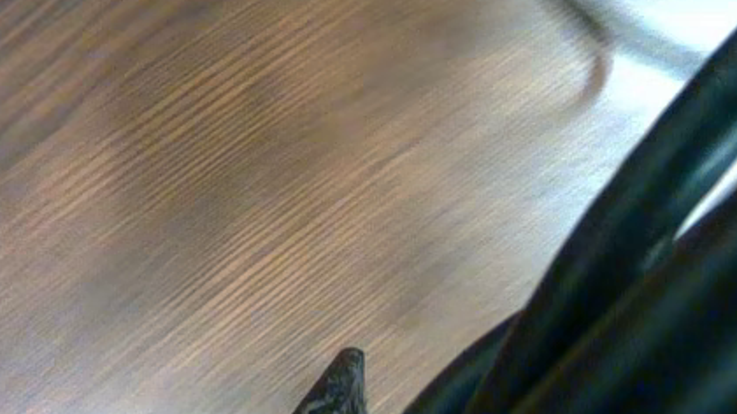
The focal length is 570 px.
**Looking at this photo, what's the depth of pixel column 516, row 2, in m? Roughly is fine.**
approximately 0.18 metres

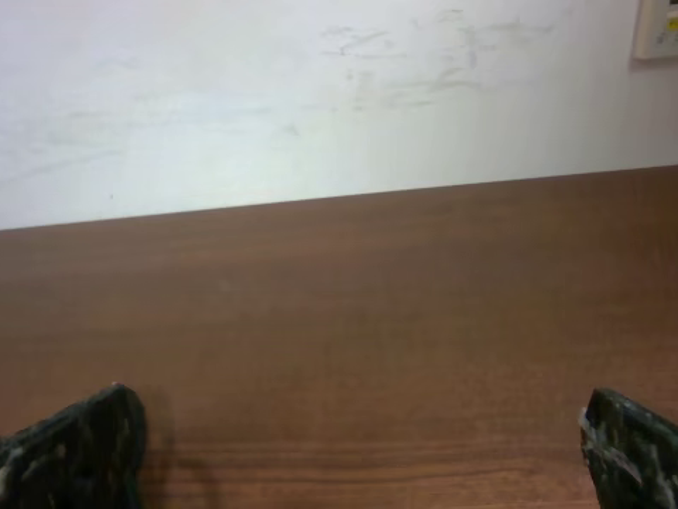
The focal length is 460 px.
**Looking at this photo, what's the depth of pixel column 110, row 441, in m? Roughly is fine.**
approximately 0.09 metres

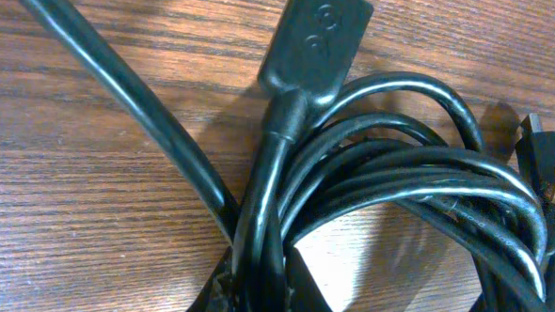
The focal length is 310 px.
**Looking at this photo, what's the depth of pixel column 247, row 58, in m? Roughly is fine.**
approximately 0.10 metres

